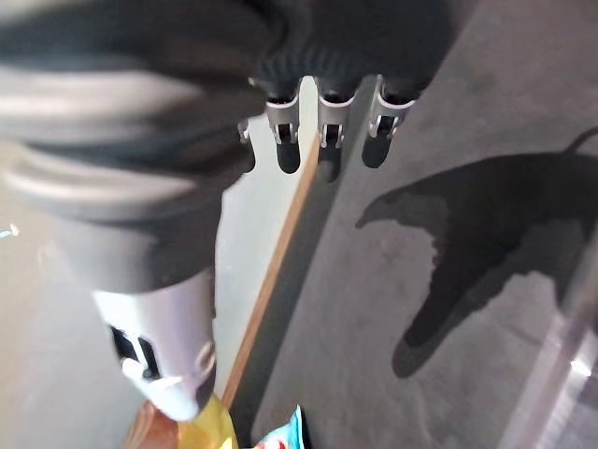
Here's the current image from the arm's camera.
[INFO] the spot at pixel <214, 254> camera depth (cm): 6.6
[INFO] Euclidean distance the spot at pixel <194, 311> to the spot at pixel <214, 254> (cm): 1.3
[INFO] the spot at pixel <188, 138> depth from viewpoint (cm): 4.6
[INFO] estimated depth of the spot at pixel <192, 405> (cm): 7.9
